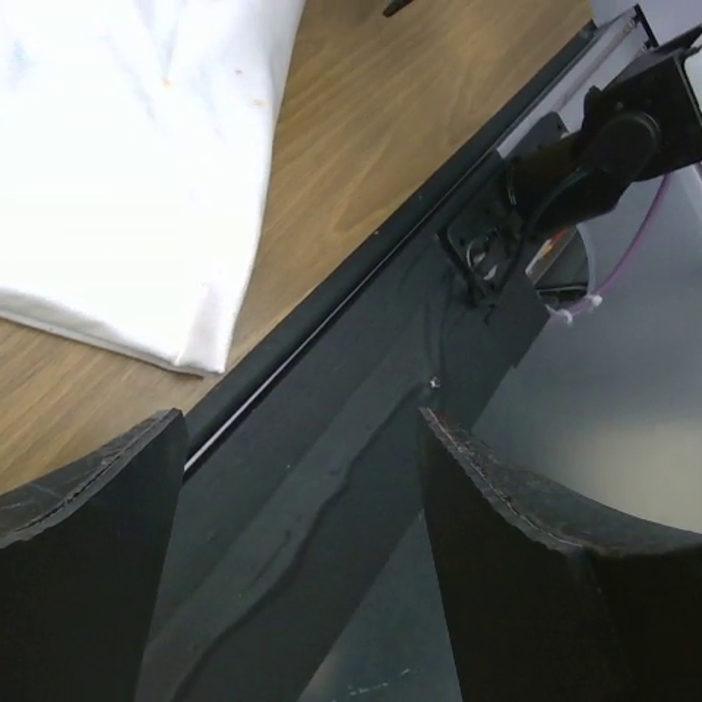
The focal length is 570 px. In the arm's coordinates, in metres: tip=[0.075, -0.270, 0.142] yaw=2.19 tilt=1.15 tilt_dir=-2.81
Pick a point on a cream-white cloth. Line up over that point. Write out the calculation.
Cream-white cloth: at (60, 157)
Where the gripper would land: (147, 439)
Gap right in the picture ≈ -0.049 m
Gap up in the picture ≈ 0.121 m
Picture right, in the arm's axes = (cos(yaw), sin(yaw)) = (cos(2.19), sin(2.19)) = (-0.580, 0.814)
Picture up, in the arm's axes = (-sin(yaw), cos(yaw)) = (-0.814, -0.580)
Move = gap right × picture right + gap up × picture up = -0.049 × (-0.580, 0.814) + 0.121 × (-0.814, -0.580) = (-0.070, -0.110) m
Target = tip + move = (0.075, -0.270) + (-0.070, -0.110) = (0.005, -0.380) m
Length of the move = √((-0.070)² + (-0.110)²) = 0.130 m
Lined up before moving (within 0.02 m)? 0.130 ≥ 0.02, so no
